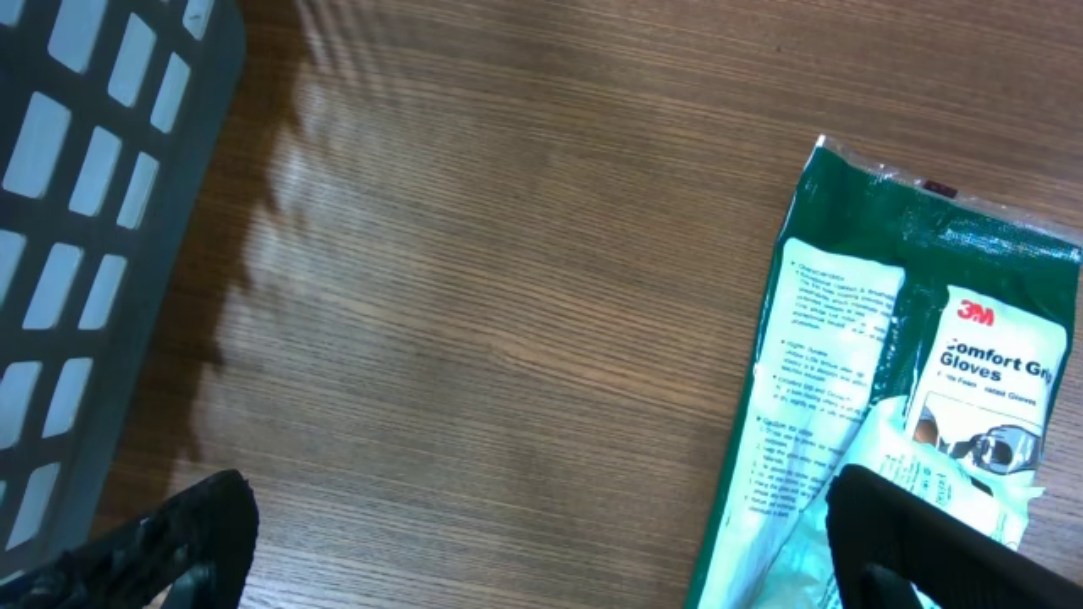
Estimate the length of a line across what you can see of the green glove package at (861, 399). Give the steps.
True size: about 13.0 cm
Edge pixels: (748, 371), (1041, 445)
Size in pixels = sqrt((1041 - 748)^2 + (445 - 371)^2) = 302 px
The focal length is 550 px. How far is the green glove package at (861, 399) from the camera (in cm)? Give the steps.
Distance from the camera = focal length * true size / size in pixels = 550 * 13.0 / 302 = 23.7 cm
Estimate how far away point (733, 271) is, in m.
0.247
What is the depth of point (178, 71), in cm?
19.4
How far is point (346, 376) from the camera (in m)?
0.238
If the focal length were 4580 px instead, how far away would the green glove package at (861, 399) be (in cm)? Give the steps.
Distance from the camera = focal length * true size / size in pixels = 4580 * 13.0 / 302 = 197.2 cm
